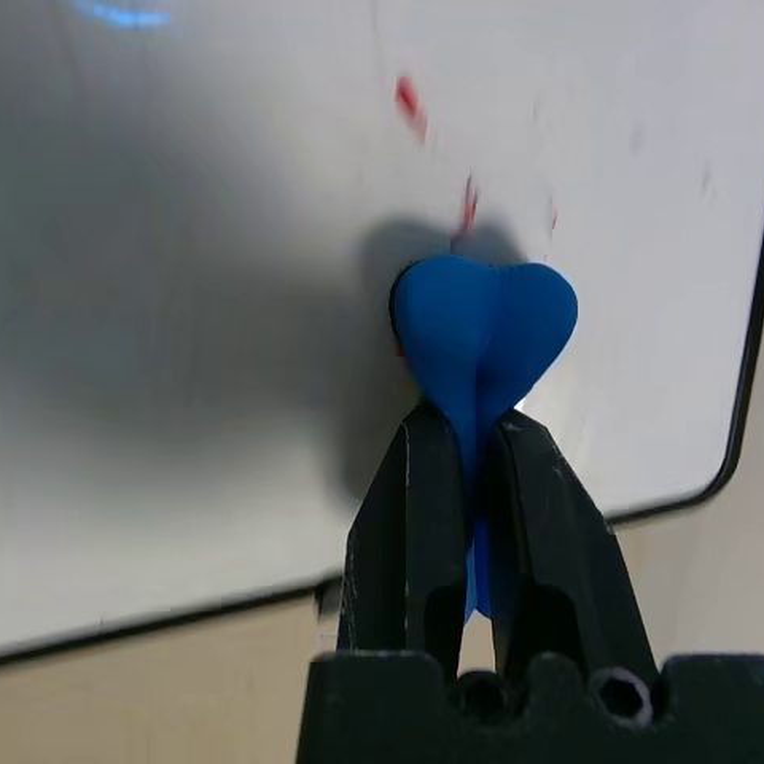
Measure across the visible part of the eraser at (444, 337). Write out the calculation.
Actual span ≈ 3.1 cm
Edges: (390, 303), (527, 390)
Span in pixels = √((527 - 390)² + (390 - 303)²) = 162 px
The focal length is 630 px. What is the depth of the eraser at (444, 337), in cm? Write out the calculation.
Distance = focal length × actual span / span in pixels = 630 × 3.1 / 162 = 12.1 cm
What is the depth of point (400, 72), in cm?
10.8
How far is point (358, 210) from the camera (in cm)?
11.5
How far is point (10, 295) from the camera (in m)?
0.100
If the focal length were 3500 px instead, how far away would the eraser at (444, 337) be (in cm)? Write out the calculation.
Distance = focal length × actual span / span in pixels = 3500 × 3.1 / 162 = 67.0 cm
